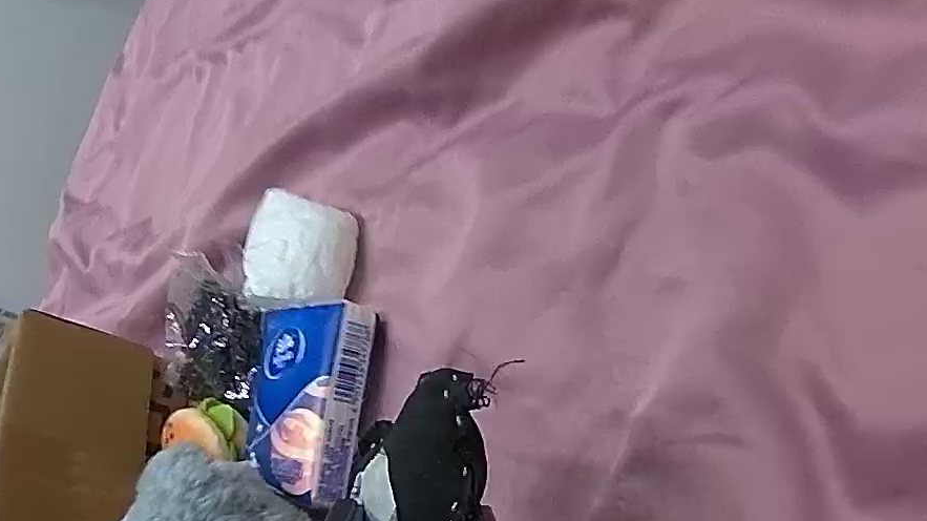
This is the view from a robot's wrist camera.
How do the bedsheet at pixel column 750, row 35 and the box at pixel column 313, row 372 compare, which is closer to the camera?
(a) the bedsheet
(b) the box

(a)

Estimate how far from the lens the white cloth at pixel column 300, row 244 is.
(a) 17.1 cm
(b) 48.4 cm
(c) 28.8 cm
(d) 10.2 cm

(c)

Could you tell me how far apart the bedsheet at pixel column 750, row 35 and the box at pixel column 313, row 372 really are?
(a) 12.3 cm
(b) 8.5 cm
(c) 25.7 cm
(d) 17.8 cm

(d)

Report the longest visible dimension of the box at pixel column 313, row 372.
(a) 6.7 cm
(b) 3.6 cm

(a)

